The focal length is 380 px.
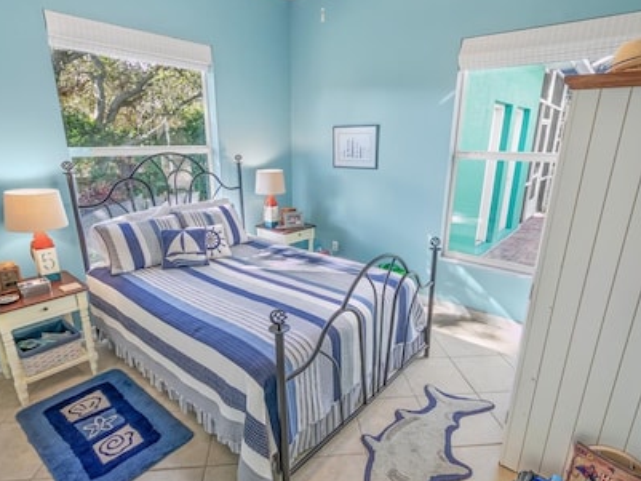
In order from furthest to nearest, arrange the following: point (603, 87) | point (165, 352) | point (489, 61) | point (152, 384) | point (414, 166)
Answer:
point (414, 166) → point (489, 61) → point (152, 384) → point (165, 352) → point (603, 87)

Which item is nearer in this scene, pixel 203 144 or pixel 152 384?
pixel 152 384

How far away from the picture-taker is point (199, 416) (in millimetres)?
1969

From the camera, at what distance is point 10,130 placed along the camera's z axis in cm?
235

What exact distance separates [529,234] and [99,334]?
11.9ft

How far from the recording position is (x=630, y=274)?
53.0 inches

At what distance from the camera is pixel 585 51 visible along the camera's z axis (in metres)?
2.47

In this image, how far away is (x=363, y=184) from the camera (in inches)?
146

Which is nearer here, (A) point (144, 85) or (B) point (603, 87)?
(B) point (603, 87)

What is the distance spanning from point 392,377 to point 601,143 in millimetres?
1710

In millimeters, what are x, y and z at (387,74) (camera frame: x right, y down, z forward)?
(593, -1460, 3357)

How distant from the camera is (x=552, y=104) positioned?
3.04 meters

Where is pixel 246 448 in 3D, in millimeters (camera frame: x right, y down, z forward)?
(-296, 840, 1506)

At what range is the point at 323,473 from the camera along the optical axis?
1756 mm

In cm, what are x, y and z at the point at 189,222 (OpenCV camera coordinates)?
(-99, -13, 287)

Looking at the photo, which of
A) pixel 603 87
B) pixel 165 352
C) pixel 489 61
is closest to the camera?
pixel 603 87

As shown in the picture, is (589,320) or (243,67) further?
(243,67)

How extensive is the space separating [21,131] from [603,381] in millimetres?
3363

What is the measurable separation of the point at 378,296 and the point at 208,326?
3.04ft

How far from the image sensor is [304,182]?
166 inches

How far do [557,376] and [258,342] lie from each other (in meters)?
1.27

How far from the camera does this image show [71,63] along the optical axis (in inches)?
105

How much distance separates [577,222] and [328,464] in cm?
153
